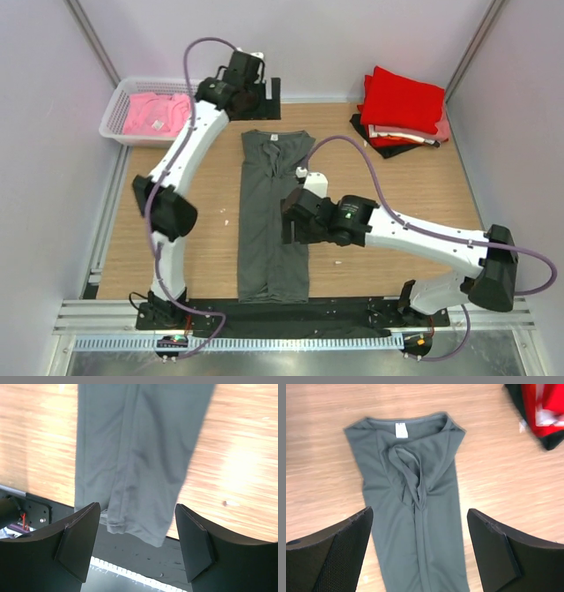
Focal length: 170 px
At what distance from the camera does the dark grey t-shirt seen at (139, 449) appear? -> 28.5 cm
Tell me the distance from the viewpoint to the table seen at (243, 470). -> 25.3 cm
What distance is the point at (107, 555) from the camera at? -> 36.7 cm
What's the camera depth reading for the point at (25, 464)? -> 36.0 cm
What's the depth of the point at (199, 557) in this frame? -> 9.2 cm
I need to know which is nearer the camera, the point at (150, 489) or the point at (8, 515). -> The point at (150, 489)
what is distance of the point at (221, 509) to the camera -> 27.9 cm
